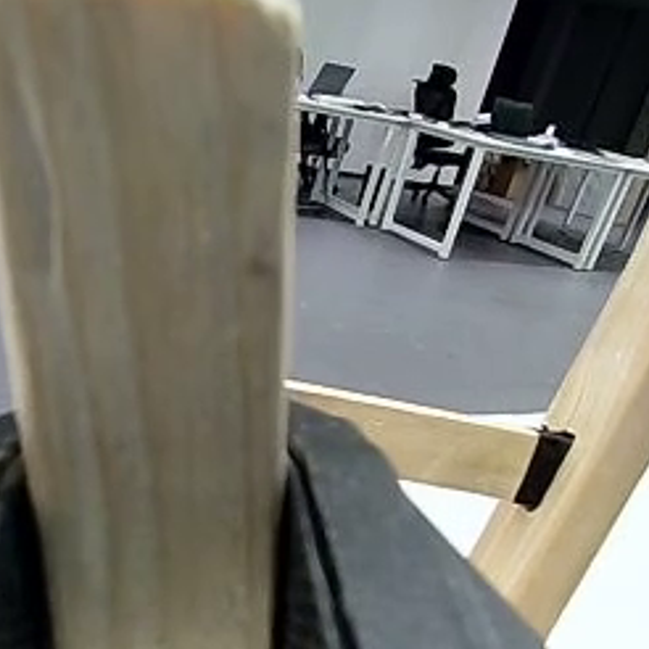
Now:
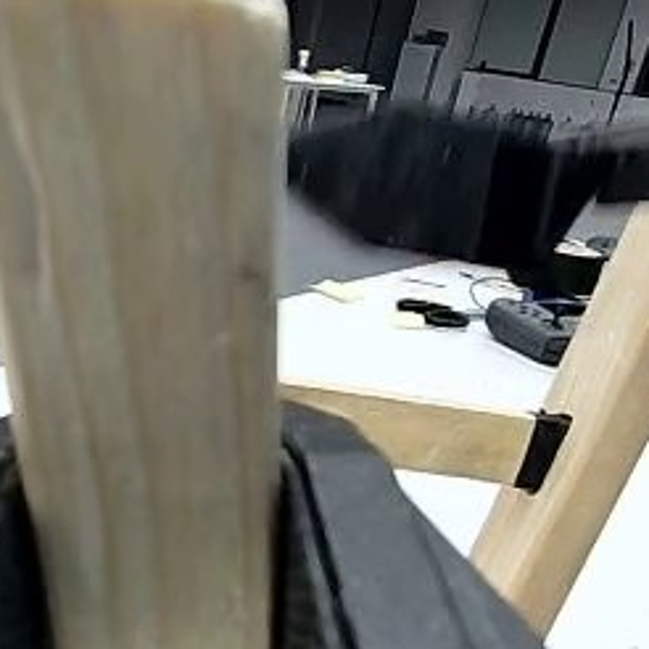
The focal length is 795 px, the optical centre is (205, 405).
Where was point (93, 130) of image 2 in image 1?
moved
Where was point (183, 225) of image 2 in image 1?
moved
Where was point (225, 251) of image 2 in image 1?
moved
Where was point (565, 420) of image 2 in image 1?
moved
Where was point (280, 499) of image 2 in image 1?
on the gripper
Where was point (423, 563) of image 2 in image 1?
on the gripper
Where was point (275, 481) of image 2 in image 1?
on the gripper
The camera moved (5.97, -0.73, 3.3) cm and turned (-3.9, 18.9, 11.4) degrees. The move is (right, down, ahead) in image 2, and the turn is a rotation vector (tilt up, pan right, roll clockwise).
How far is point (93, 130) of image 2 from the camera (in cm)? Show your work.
In image 1: it moved, so can't triangulate
Estimated depth ≈ 6.1 cm
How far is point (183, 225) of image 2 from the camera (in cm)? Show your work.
In image 1: it moved, so can't triangulate
Estimated depth ≈ 6.4 cm
